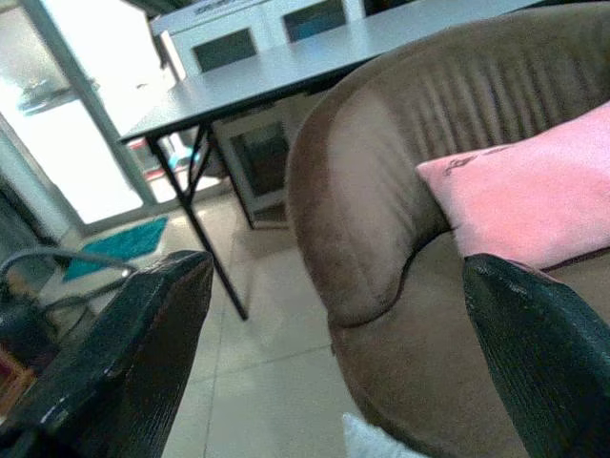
Estimate depth: point x=363, y=314.
64.2 centimetres
Depth of point x=567, y=130 from the viewer?
65.6 centimetres
I'd like the distance from the camera to point x=425, y=309.
64.2 centimetres
How far away does point x=486, y=239 sit from the point where this was shot?
60.3 centimetres
am i right that point x=416, y=323 is further from camera than point x=581, y=399
(Y/N)
Y
Depth of point x=379, y=317 from the viewer?
66.5 centimetres
If you stretched a string from point x=581, y=399 straight to point x=416, y=323, how long would it be?
59.4 centimetres
